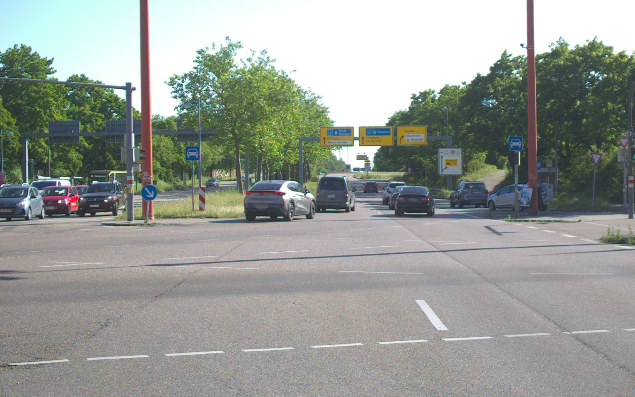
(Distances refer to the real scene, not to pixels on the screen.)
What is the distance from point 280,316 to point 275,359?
10.7 ft

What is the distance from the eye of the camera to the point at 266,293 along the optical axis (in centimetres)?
1643

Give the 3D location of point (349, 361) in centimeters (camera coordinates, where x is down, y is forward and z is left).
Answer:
(143, 1053, -28)

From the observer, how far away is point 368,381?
9.45 m

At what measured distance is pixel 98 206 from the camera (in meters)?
54.8

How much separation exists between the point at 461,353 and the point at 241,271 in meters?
9.68

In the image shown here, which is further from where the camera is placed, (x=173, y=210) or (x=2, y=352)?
(x=173, y=210)

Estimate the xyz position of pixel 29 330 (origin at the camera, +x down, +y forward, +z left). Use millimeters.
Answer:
(1373, 12483, 3014)

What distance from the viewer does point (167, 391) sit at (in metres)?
9.01

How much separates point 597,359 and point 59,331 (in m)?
5.48

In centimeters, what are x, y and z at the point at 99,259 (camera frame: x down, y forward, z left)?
(119, 2329, 424)

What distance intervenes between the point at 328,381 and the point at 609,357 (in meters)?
2.89

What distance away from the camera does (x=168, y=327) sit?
41.7ft

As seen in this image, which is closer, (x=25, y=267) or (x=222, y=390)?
(x=222, y=390)

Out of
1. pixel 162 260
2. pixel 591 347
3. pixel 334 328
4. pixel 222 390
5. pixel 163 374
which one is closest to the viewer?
pixel 222 390

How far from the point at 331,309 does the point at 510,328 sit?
8.60ft

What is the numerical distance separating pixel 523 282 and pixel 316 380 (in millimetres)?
9429

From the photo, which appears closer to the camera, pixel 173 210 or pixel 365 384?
pixel 365 384

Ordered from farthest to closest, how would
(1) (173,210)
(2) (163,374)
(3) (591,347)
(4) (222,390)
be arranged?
(1) (173,210), (3) (591,347), (2) (163,374), (4) (222,390)

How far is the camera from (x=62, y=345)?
11423mm

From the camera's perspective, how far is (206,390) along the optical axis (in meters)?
9.00

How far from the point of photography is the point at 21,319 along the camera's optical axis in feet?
44.2

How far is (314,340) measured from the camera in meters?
11.9
